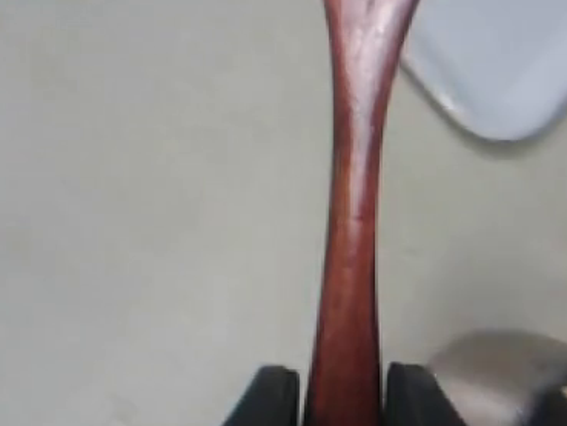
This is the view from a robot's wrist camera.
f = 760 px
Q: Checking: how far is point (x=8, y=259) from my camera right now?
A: 0.231 meters
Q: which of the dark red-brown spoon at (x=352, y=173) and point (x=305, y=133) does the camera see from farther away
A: point (x=305, y=133)
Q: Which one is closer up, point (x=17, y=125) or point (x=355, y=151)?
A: point (x=355, y=151)
